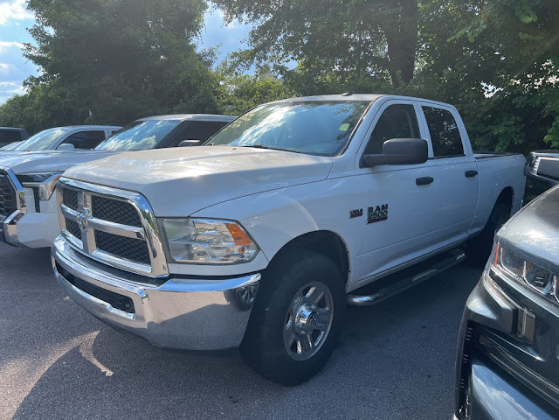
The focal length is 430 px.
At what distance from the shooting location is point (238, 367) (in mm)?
3061

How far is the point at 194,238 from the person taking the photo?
2291 mm

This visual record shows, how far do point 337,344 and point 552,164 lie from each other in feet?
6.41

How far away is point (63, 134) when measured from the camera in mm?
7535

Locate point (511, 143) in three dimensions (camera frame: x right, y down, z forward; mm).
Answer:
(4513, -1283, 8453)

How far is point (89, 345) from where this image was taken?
3.36 m

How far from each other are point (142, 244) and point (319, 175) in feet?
3.94

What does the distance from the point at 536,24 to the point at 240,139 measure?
6273mm

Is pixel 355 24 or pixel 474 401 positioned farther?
pixel 355 24

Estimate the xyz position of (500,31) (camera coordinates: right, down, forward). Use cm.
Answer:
(389, -312, 763)

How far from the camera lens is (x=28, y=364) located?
3.08 meters

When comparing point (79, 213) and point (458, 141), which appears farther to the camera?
point (458, 141)

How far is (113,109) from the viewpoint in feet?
50.9

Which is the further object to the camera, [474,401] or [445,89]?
[445,89]

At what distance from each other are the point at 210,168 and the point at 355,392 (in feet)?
5.53

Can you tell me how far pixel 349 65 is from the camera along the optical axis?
11258mm

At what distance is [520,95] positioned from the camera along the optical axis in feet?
25.8

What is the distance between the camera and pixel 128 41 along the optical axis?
15.0 metres

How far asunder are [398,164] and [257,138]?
1218 millimetres

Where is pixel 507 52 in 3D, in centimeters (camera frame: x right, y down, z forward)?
(407, -281, 775)

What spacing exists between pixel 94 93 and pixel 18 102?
9949 mm

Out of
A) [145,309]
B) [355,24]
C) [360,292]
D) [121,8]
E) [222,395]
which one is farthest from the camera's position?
[121,8]

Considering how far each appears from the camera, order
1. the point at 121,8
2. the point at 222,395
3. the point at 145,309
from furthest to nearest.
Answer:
the point at 121,8 → the point at 222,395 → the point at 145,309
